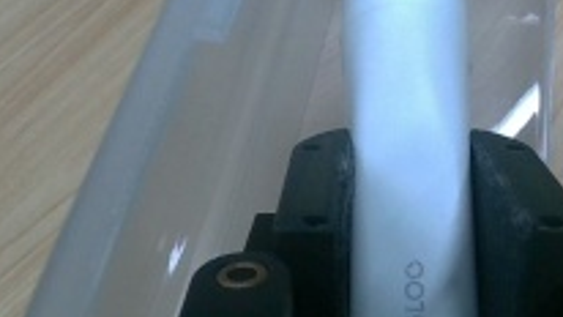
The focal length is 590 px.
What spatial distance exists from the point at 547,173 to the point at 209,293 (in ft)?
0.16

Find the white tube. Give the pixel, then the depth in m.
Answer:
(408, 176), 0.086 m

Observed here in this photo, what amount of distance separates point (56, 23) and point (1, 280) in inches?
4.03

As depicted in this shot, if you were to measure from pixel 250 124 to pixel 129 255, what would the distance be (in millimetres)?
88

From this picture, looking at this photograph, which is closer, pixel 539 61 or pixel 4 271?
pixel 539 61

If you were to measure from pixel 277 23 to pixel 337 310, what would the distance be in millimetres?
104

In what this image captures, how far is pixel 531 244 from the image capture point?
69 mm

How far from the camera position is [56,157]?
7.82 inches

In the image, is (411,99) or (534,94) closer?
(411,99)

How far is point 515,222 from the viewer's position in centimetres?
7.3

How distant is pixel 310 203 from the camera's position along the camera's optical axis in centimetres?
8.0

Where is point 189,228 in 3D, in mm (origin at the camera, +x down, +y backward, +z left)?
(16, -139, 20)

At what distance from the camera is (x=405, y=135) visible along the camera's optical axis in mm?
88

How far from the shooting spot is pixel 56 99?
21.3 cm

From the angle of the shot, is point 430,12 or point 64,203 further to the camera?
point 64,203

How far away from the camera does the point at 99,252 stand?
0.07 m

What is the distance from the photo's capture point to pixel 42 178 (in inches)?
7.71

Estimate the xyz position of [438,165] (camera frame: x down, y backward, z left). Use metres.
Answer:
(0.001, -0.087, -0.024)
